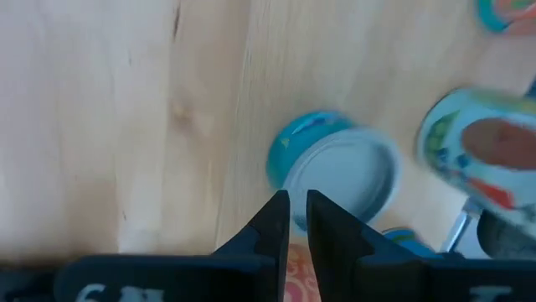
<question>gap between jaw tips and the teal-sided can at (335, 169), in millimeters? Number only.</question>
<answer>46</answer>
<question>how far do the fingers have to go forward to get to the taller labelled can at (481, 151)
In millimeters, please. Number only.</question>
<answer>31</answer>
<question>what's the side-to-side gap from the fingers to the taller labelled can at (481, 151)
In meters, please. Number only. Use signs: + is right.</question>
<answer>0.096</answer>
